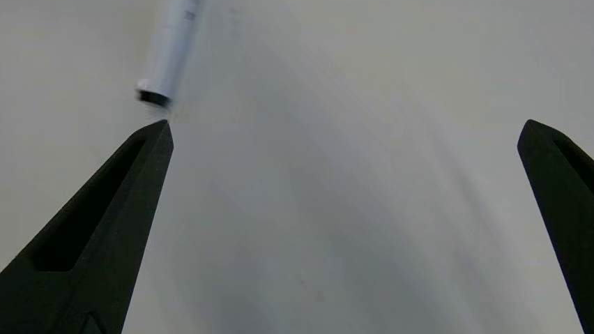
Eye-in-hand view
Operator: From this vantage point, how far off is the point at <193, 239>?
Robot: I'd say 21.9cm.
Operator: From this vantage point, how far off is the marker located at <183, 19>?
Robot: I'd say 23.4cm.
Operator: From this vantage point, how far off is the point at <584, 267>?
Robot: I'd say 9.4cm.
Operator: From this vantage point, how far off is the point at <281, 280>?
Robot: I'd say 21.0cm.
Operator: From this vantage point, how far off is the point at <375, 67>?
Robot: I'd say 22.4cm.
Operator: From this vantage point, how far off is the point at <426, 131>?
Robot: I'd say 21.8cm.
